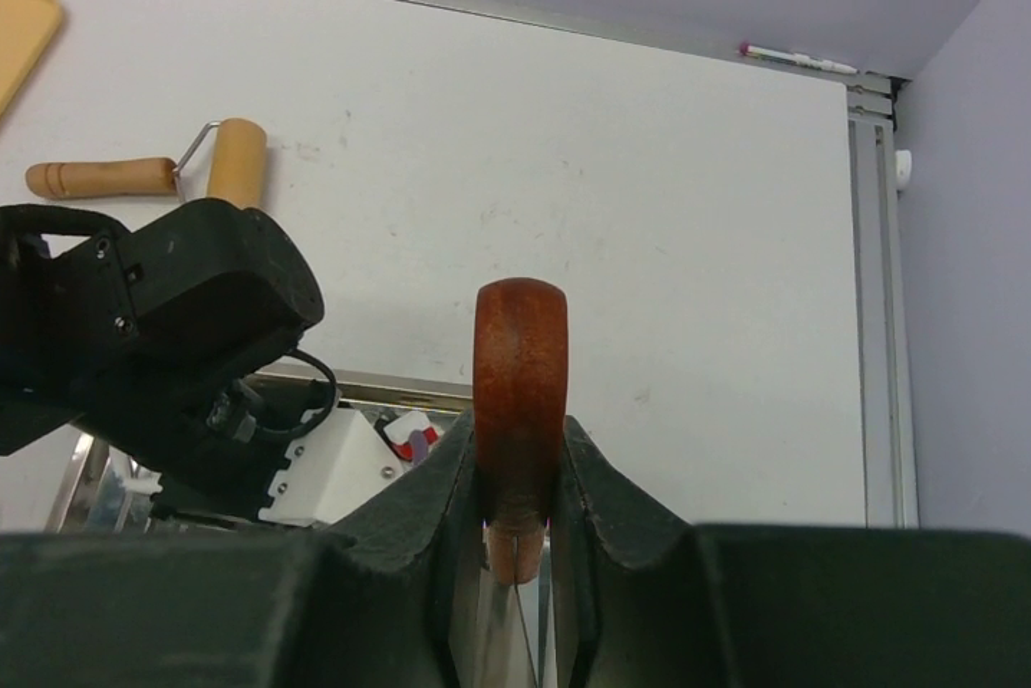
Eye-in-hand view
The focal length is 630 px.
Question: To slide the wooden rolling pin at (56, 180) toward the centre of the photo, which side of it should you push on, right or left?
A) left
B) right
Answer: A

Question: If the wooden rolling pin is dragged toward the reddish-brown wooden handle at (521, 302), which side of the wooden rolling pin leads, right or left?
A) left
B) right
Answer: B

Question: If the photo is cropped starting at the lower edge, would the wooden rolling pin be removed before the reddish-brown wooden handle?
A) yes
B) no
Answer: B

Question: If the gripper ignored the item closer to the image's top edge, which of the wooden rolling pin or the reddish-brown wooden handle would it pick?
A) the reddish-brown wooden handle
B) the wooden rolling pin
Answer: A

